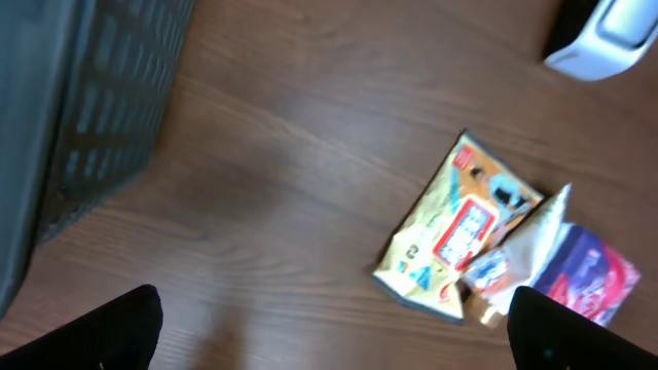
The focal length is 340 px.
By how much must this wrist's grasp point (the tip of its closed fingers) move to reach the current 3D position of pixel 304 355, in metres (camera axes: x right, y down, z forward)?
(-0.034, 0.190, 0.344)

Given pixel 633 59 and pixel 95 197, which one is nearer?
pixel 95 197

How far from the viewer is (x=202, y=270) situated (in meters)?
0.40

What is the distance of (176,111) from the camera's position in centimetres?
37.7

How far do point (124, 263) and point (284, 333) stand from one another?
0.21m

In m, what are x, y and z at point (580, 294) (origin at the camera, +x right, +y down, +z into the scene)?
(0.328, 0.143, 0.434)

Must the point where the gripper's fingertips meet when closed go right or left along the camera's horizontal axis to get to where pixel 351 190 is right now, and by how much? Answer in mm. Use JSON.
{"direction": "right", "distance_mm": 26}

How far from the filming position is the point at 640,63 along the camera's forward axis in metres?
0.47

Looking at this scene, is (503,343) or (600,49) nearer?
(600,49)

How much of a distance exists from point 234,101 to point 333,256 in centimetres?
22.5

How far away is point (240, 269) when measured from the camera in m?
0.41

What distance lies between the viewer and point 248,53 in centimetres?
38.3

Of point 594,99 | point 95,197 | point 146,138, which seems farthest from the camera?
point 594,99

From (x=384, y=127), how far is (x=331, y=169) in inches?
3.32

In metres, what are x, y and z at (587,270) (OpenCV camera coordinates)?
(0.336, 0.111, 0.432)

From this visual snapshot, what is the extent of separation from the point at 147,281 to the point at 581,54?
59.1 centimetres

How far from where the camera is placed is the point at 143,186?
38.0 centimetres

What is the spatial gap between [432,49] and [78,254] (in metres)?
0.49

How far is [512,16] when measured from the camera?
43.4 centimetres

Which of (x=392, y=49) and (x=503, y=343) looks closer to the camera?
(x=392, y=49)

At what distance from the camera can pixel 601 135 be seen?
0.48 metres

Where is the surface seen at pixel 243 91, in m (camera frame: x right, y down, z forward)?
(-0.102, -0.109, 0.387)

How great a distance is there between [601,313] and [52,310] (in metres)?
0.69

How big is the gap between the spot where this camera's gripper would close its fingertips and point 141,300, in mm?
50

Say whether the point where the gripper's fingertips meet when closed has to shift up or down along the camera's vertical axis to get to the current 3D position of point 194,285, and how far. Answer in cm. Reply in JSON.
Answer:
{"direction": "down", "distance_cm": 8.7}

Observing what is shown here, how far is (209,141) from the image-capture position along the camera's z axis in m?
0.39

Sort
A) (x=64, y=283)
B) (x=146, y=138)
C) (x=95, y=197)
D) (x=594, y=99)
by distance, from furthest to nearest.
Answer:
1. (x=594, y=99)
2. (x=64, y=283)
3. (x=146, y=138)
4. (x=95, y=197)
